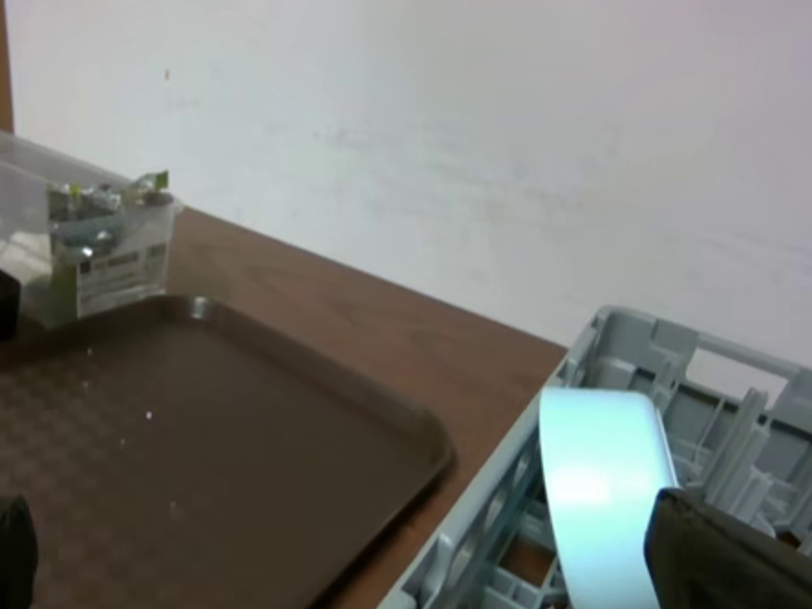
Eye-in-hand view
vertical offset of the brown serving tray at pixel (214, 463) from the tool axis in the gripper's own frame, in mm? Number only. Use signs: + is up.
-162
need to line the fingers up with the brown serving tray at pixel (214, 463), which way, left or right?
left
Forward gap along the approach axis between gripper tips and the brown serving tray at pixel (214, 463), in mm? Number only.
230
